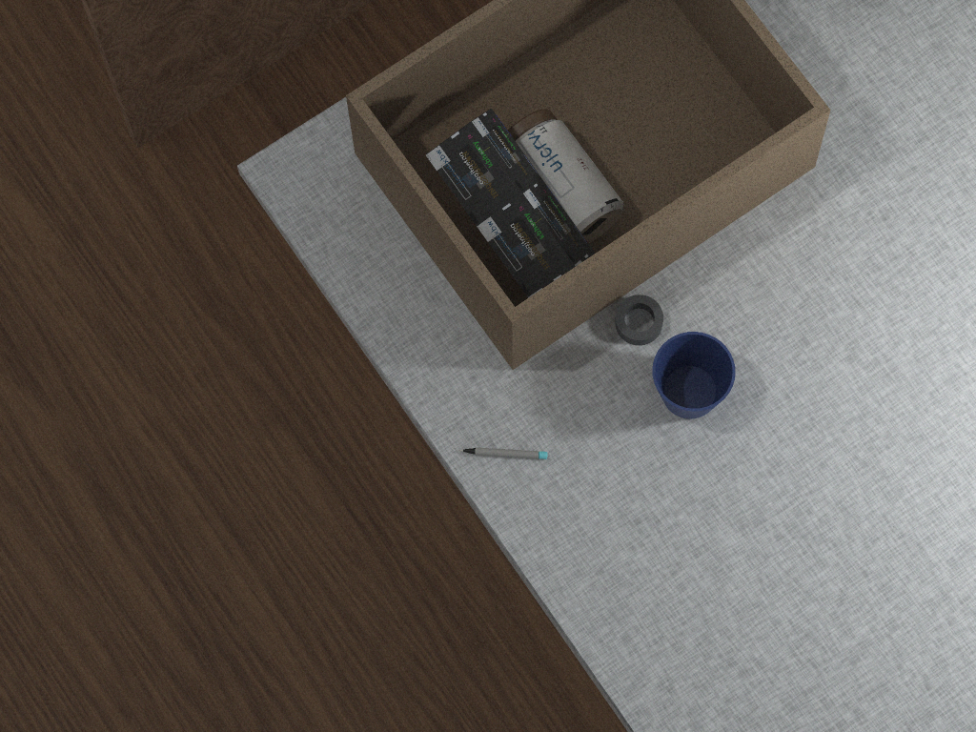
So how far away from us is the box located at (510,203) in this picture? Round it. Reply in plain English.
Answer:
I'd estimate 3.0 metres.
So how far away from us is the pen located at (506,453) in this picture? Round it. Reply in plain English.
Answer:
I'd estimate 3.1 metres.
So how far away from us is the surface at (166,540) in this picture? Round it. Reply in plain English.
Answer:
I'd estimate 3.8 metres.
